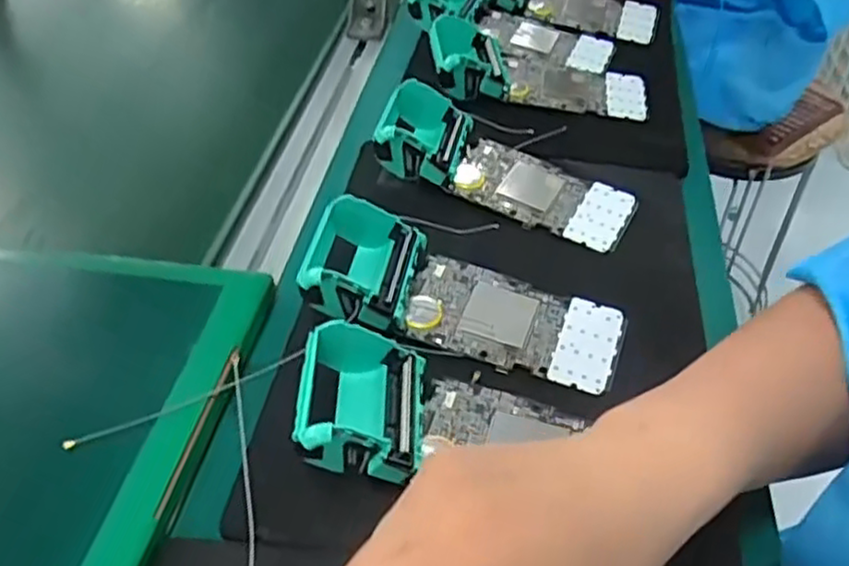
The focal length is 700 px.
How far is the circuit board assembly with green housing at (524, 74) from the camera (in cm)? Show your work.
Edges: (430, 51), (639, 77)
Physical size ≈ 18.3 cm
Size in the image = sqrt((639 - 430)^2 + (77 - 51)^2) = 211 px
Depth = focal length * physical size / size in the image = 700 * 18.3 / 211 = 60.7 cm
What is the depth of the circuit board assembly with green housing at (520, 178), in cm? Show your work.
Edges: (381, 115), (619, 242)
Physical size ≈ 19.5 cm
Size in the image = sqrt((619 - 381)^2 + (242 - 115)^2) = 270 px
Depth = focal length * physical size / size in the image = 700 * 19.5 / 270 = 50.6 cm
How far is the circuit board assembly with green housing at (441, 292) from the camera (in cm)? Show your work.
Edges: (310, 243), (613, 374)
Physical size ≈ 19.3 cm
Size in the image = sqrt((613 - 310)^2 + (374 - 243)^2) = 330 px
Depth = focal length * physical size / size in the image = 700 * 19.3 / 330 = 40.9 cm
